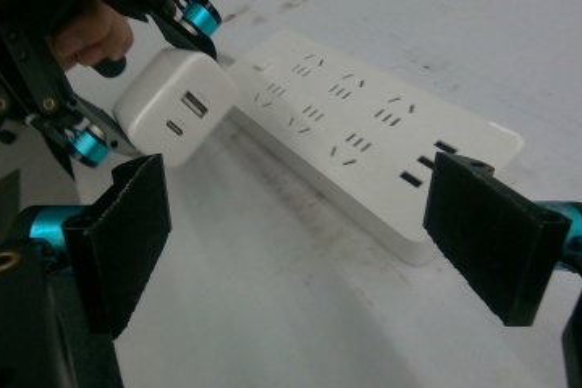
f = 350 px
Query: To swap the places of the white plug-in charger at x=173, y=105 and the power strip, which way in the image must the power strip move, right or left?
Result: left
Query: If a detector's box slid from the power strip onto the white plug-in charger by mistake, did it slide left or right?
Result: left
